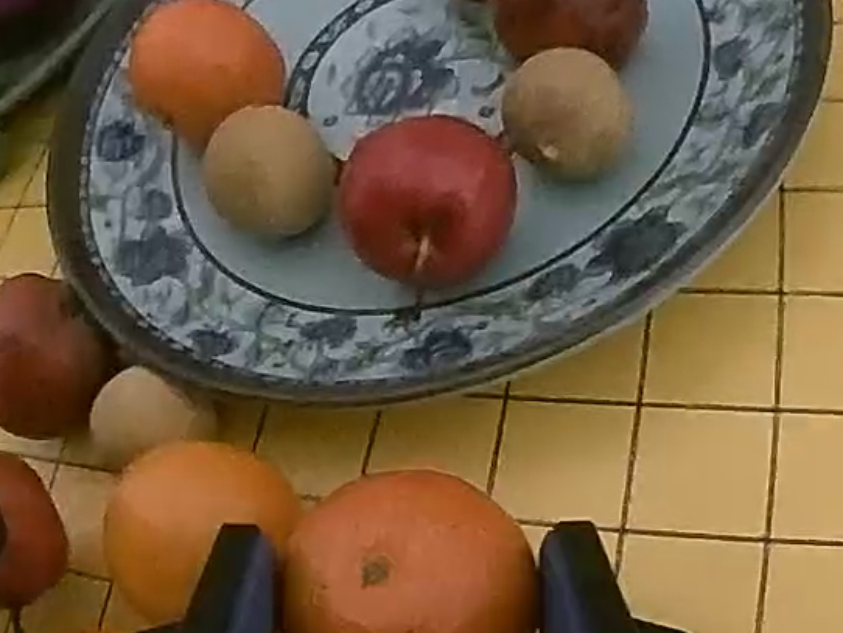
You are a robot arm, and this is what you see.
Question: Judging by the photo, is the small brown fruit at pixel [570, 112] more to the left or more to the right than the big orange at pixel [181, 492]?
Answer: right

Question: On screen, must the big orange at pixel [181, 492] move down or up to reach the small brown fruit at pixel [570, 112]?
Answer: up

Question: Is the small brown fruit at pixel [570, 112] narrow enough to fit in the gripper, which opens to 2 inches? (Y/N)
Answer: Y

